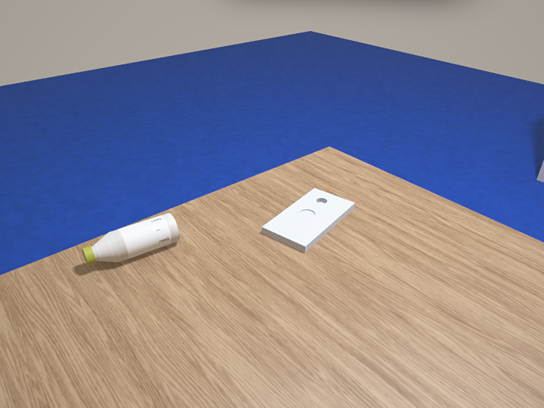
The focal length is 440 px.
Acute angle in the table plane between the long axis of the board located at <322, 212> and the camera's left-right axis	53 deg
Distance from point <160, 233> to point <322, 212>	30.6 centimetres
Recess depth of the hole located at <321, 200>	1.0 centimetres
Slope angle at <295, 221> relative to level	0 deg
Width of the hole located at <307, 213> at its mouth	3.2 centimetres
